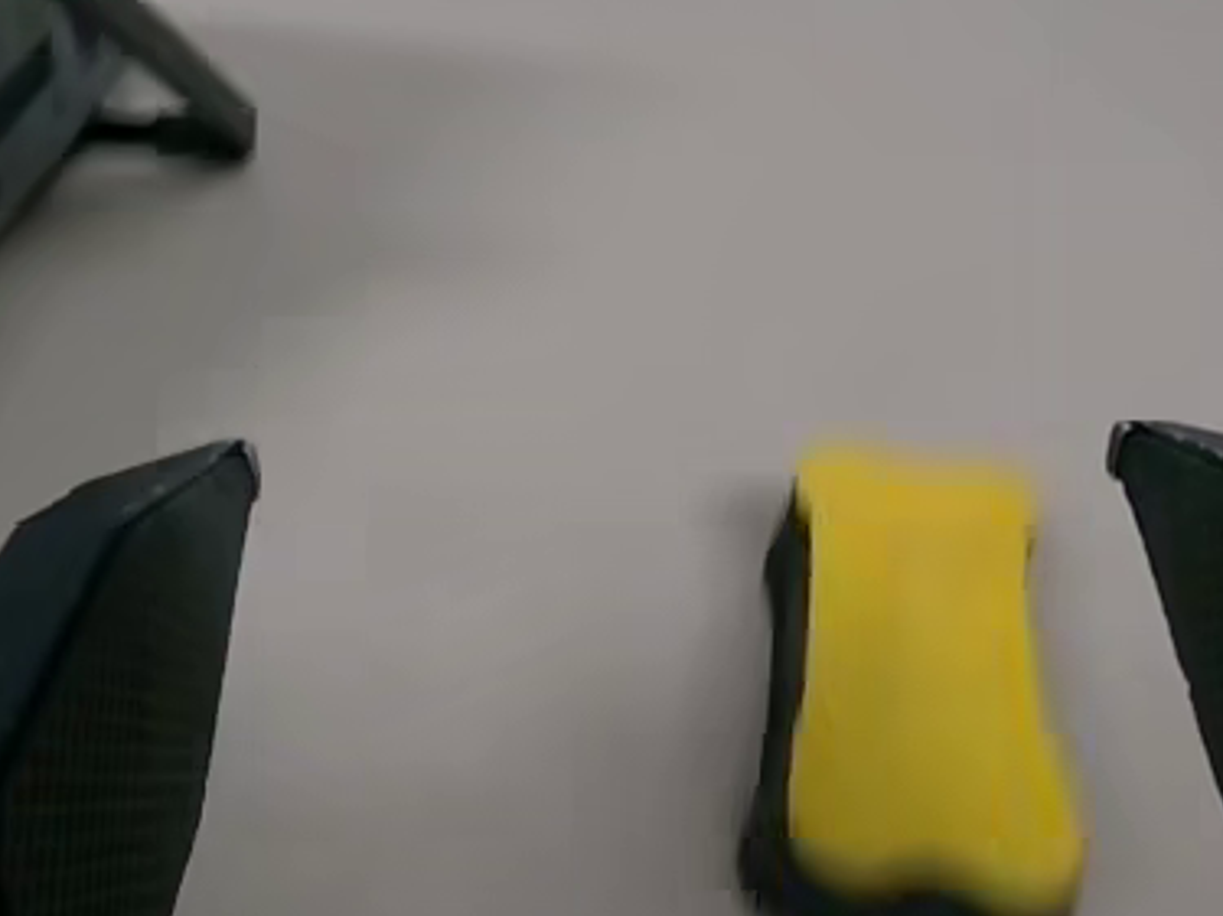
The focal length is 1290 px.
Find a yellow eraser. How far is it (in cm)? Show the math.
Location: (927, 686)
Endpoints: (770, 687), (1046, 710)
Size in pixels = sqrt((1046 - 770)^2 + (710 - 687)^2) = 277 px
Physical size: about 3.8 cm
Distance = focal length * physical size / size in pixels = 1290 * 3.8 / 277 = 17.7 cm
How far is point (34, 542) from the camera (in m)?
0.077
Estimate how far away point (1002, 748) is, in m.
0.175
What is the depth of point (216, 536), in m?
0.093
